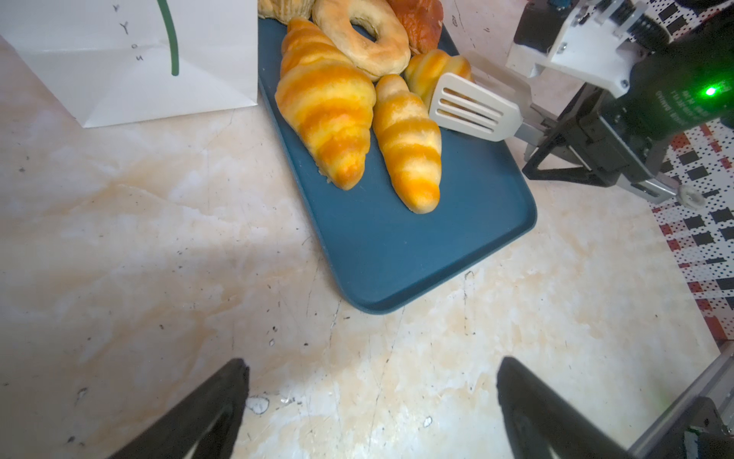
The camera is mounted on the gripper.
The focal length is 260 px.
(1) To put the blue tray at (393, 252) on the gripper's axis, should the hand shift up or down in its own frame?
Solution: In the gripper's own frame, pointing straight at the blue tray at (393, 252) requires the gripper to move down.
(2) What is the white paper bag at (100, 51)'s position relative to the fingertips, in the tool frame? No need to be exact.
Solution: Should be 14 centimeters to the left, 10 centimeters up and 10 centimeters forward.
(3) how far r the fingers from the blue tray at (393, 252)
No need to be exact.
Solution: Around 14 centimeters, I'd say.
